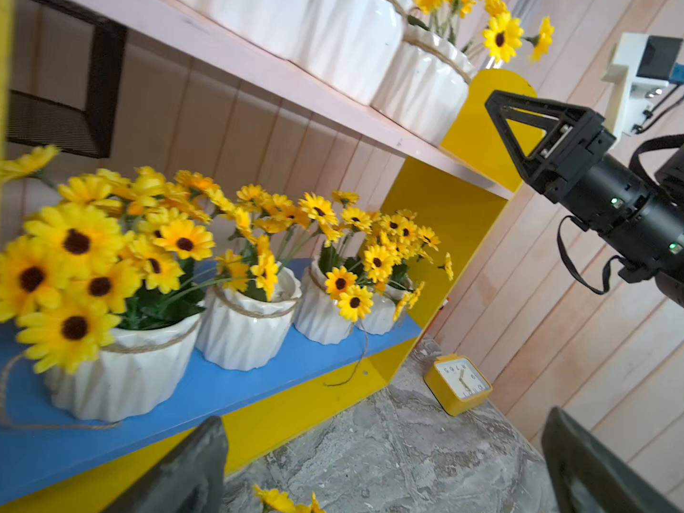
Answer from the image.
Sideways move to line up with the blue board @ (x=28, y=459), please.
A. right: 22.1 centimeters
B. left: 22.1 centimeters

B

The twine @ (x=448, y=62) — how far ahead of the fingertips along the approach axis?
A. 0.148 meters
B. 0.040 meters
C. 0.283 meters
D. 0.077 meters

C

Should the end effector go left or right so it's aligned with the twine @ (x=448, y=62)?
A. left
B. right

B

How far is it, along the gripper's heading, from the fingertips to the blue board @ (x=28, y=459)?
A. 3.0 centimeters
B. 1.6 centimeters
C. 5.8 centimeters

C

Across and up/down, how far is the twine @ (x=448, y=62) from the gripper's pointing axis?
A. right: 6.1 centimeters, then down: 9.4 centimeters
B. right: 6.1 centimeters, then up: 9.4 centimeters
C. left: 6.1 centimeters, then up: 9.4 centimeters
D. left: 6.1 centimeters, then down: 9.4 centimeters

B

